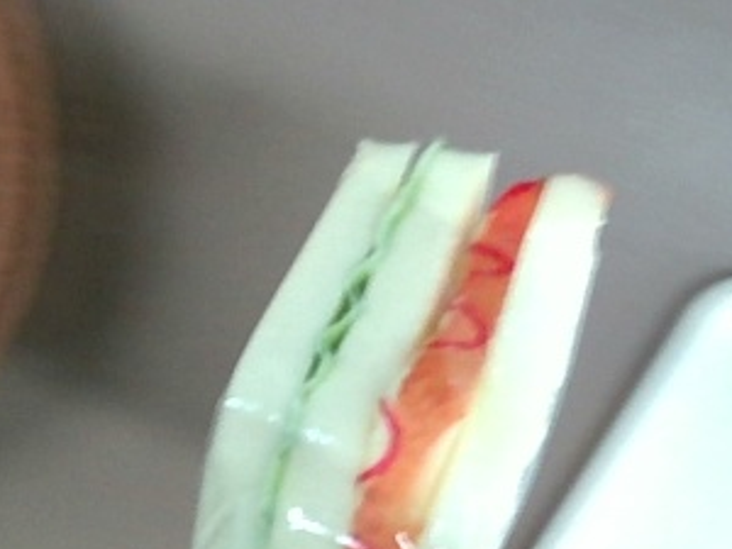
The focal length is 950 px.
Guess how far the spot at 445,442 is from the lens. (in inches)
5.7
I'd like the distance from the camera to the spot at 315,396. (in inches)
5.8
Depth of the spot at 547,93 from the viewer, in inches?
15.5
